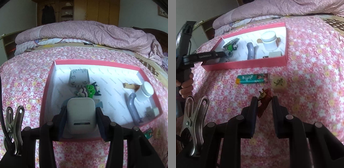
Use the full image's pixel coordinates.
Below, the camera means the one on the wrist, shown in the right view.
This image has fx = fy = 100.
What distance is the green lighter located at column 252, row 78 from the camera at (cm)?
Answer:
Maybe 21.0cm.
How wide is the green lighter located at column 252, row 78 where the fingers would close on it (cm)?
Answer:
2.2cm, roughly.
